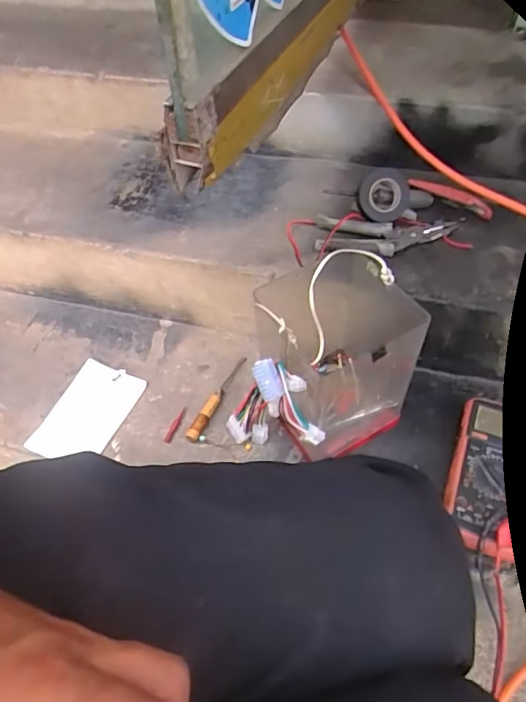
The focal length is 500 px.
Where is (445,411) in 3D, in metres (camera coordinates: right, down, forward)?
(0.236, 0.078, 0.654)

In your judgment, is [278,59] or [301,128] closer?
[278,59]

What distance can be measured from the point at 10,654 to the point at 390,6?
3.064 ft

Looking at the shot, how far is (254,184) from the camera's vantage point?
0.76 meters

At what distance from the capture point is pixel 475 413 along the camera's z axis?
2.017 ft

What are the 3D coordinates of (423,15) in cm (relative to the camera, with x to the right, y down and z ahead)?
(25.6, -53.3, 80.2)

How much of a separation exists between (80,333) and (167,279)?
0.18 metres

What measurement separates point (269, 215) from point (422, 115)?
0.25 metres

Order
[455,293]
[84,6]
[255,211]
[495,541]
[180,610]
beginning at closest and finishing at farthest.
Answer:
1. [180,610]
2. [495,541]
3. [455,293]
4. [255,211]
5. [84,6]

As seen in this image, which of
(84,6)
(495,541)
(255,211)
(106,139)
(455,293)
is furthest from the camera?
(84,6)

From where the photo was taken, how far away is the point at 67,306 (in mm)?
813

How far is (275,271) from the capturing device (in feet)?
2.12

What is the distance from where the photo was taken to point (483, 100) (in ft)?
2.22

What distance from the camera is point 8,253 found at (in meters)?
0.76

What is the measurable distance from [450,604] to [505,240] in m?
0.52

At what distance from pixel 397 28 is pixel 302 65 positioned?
0.33 meters

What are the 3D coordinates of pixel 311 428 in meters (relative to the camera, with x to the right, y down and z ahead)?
(0.050, 0.079, 0.515)

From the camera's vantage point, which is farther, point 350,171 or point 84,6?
point 84,6

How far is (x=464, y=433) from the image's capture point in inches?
23.75

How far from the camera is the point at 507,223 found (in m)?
0.66

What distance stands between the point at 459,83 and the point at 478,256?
26.5 centimetres

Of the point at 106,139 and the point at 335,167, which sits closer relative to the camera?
the point at 335,167

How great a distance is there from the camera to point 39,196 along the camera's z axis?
0.77 metres
